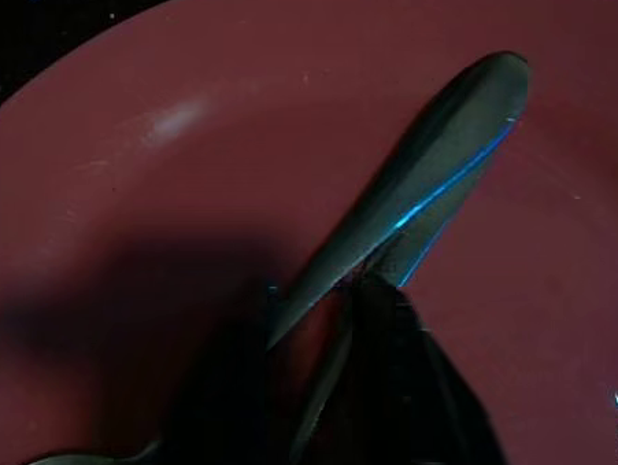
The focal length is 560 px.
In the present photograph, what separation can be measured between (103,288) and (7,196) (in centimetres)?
2.6

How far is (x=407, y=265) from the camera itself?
105 mm

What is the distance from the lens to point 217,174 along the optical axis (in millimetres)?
115

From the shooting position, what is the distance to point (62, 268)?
10.7cm

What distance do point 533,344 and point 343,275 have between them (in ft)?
0.12

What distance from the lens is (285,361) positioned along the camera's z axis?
0.10 meters

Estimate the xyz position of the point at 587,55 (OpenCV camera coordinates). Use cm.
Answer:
(5.2, -3.3, 10.7)

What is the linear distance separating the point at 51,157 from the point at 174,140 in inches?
0.98

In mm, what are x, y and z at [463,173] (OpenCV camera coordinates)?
(29, -11, 108)

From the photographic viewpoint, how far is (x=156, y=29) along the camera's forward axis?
0.381 feet

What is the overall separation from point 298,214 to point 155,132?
0.115 ft

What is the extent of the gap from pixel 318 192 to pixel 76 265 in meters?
0.05

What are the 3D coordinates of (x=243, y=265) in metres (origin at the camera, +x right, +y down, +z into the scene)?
(-0.013, 0.006, 0.111)

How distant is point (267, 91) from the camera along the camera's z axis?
4.61 inches

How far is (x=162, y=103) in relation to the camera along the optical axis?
4.52 inches

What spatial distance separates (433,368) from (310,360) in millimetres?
27

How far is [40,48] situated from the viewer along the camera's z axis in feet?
0.52

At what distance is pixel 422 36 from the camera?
0.11 meters
